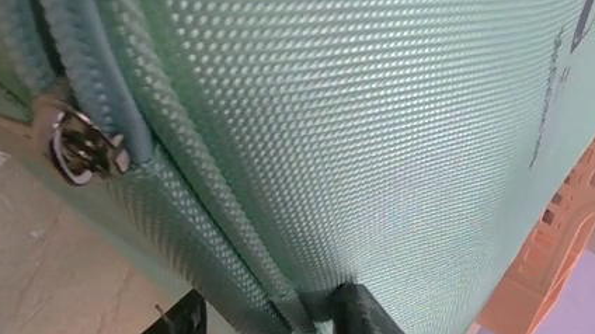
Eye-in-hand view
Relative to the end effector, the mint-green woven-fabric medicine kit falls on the right.
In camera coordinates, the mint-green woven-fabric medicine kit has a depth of 10.1 centimetres.
